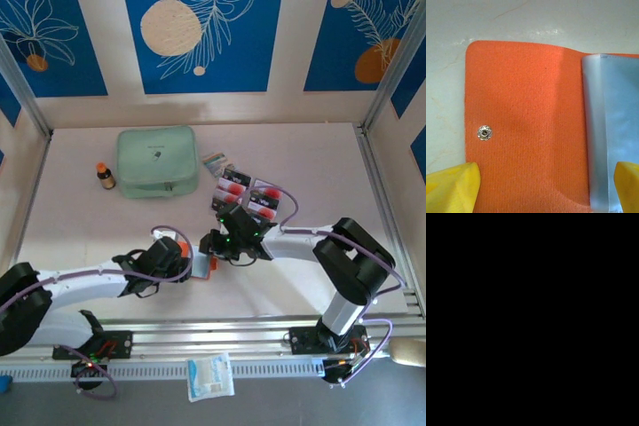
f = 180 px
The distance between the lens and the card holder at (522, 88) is 106mm.
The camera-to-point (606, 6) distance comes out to 127mm.
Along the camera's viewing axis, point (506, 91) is 105mm out.
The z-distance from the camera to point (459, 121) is 107mm.
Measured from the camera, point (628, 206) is 77mm away.
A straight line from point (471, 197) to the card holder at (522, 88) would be 63mm long.
